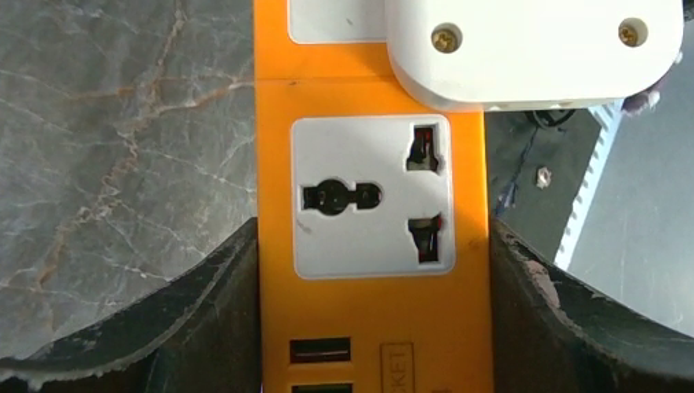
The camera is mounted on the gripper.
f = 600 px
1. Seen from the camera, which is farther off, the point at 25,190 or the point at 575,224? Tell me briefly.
I think the point at 575,224.
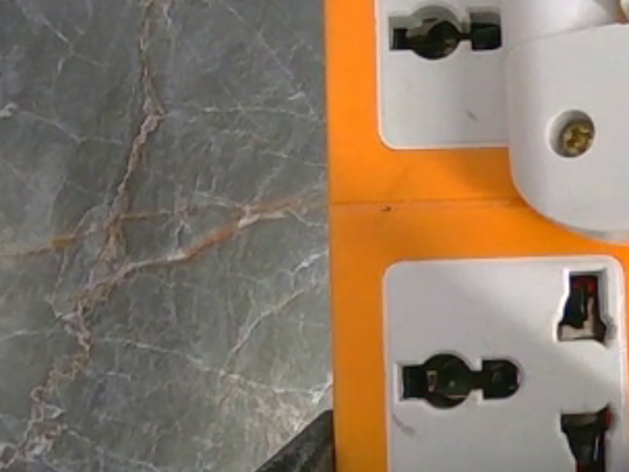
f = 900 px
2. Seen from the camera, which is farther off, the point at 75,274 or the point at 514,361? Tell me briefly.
I think the point at 75,274.
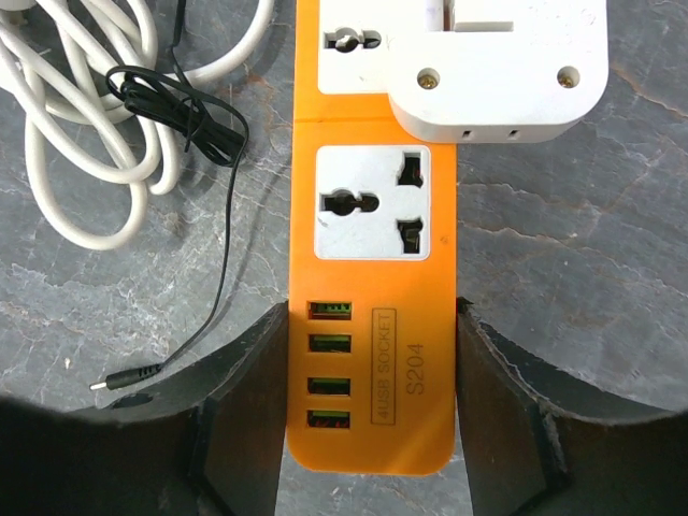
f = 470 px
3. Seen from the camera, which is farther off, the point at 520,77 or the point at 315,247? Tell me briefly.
I think the point at 315,247.
